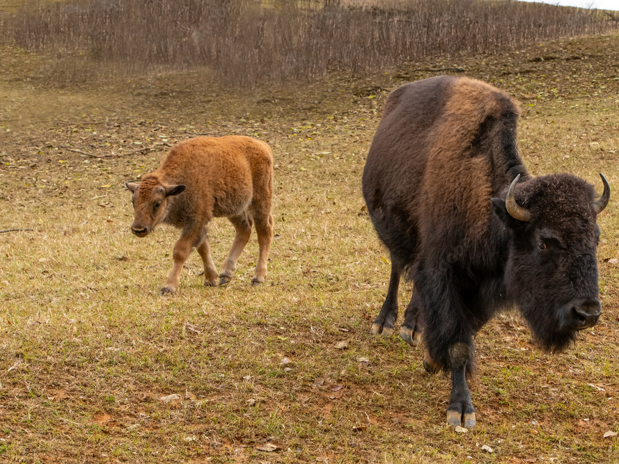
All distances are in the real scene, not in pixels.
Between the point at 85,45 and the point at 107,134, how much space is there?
1914 centimetres

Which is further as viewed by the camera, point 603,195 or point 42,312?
point 42,312

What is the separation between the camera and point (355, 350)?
13.9 meters

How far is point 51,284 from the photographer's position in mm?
18107

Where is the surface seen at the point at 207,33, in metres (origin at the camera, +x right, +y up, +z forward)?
(-4.48, 8.74, 59.45)

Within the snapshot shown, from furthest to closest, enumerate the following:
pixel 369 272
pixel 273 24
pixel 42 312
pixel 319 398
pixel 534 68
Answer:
pixel 273 24 → pixel 534 68 → pixel 369 272 → pixel 42 312 → pixel 319 398

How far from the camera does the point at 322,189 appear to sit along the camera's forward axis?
30.7 metres

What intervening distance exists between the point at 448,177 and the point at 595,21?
54.0 metres

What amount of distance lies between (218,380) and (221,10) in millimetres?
52816

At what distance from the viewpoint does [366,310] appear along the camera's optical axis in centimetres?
1621

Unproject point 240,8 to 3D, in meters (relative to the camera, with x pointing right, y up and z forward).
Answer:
(-3.27, 10.63, 64.05)

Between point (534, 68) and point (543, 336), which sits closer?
point (543, 336)

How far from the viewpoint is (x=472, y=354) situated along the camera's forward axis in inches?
457

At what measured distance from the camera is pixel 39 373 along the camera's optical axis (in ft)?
38.7

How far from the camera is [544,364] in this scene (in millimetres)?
13716

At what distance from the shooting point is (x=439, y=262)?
11.7 metres

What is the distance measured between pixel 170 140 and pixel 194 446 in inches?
1190

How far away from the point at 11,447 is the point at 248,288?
26.6 ft

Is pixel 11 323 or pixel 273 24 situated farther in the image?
pixel 273 24

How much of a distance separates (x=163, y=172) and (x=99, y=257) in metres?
4.00

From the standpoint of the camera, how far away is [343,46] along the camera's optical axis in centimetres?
5654

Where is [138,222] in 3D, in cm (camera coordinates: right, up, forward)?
(-204, 11, 1616)

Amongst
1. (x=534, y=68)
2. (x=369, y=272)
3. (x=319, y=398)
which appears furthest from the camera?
(x=534, y=68)
